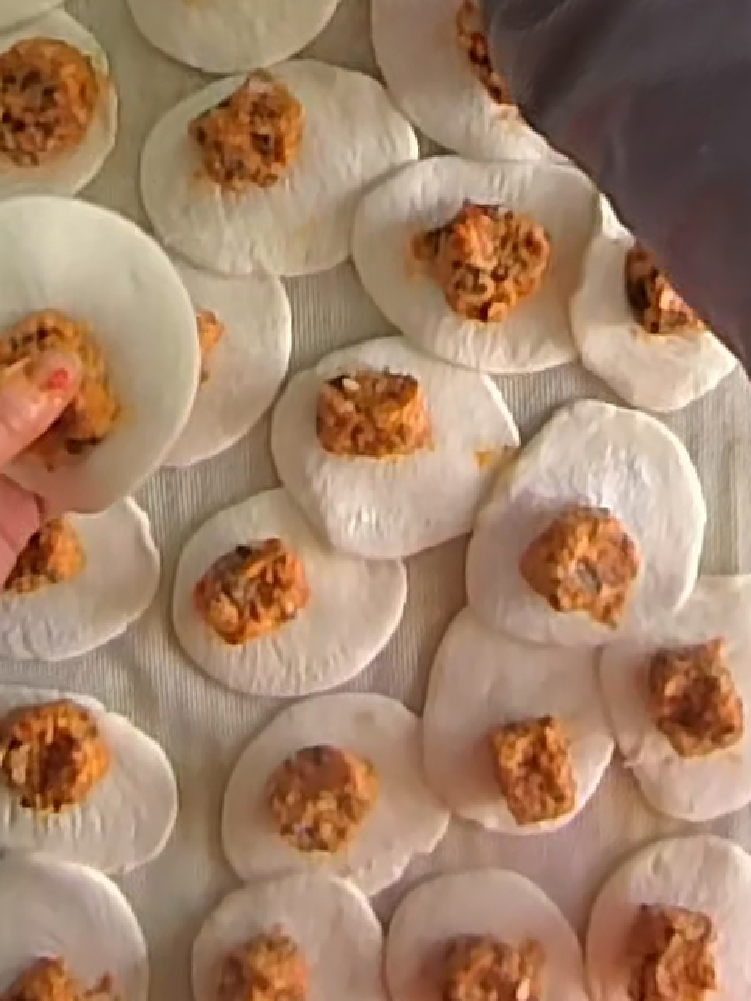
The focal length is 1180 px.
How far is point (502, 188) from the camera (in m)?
0.468
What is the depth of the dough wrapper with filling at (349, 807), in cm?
51.6
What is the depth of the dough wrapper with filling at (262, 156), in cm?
48.0
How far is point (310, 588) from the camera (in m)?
0.490
